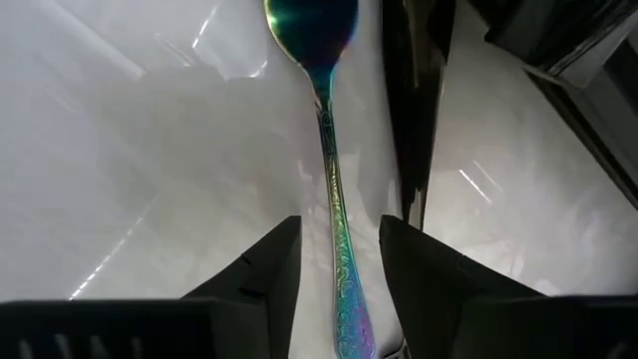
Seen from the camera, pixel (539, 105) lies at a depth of 11 centimeters.
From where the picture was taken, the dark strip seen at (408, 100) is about 10 centimeters away.
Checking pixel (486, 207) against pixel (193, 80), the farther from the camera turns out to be pixel (486, 207).
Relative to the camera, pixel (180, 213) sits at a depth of 12 centimeters.
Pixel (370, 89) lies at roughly 10 centimeters from the camera.
